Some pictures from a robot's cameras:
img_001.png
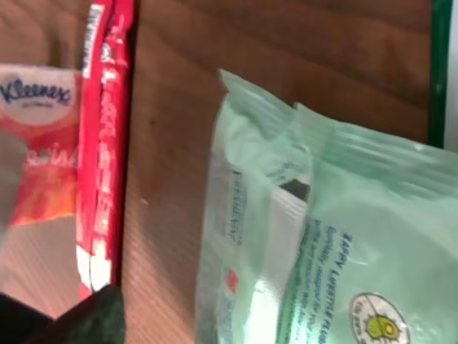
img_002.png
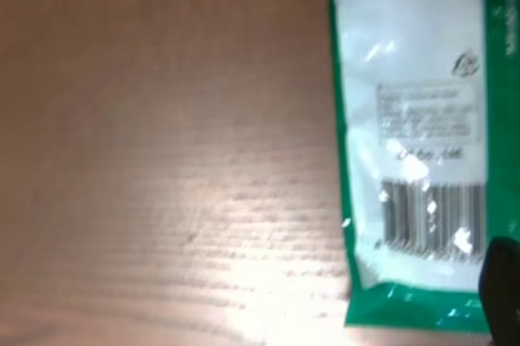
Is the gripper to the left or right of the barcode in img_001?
right
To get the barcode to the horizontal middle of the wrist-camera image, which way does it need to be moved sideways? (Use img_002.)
left
